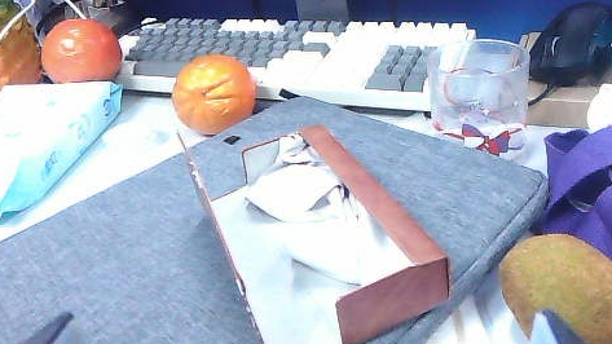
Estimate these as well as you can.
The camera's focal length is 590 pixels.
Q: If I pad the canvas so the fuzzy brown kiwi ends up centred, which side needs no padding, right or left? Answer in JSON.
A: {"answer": "left"}
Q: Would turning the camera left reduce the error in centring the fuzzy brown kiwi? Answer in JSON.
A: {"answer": "no"}
